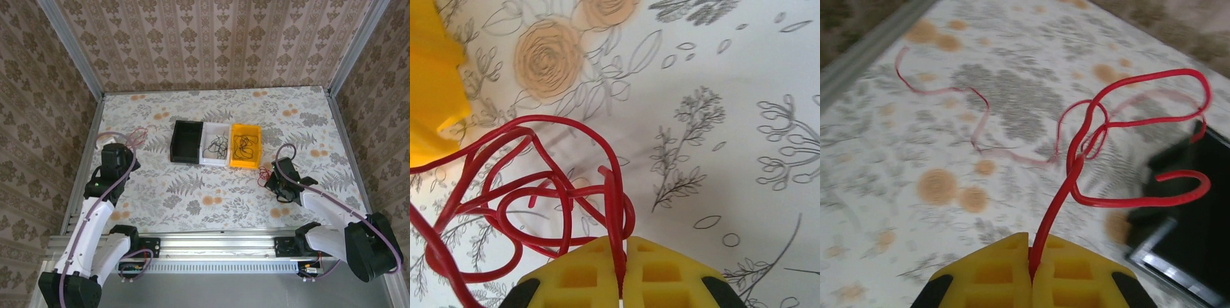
1. distance camera the surface at (1216, 157)
approximately 12.3 in
2. distance camera the surface at (1070, 129)
approximately 13.3 in
3. distance camera the surface at (1000, 43)
approximately 14.4 in
4. distance camera the surface at (1019, 62)
approximately 14.2 in
5. distance camera the surface at (998, 226)
approximately 10.4 in
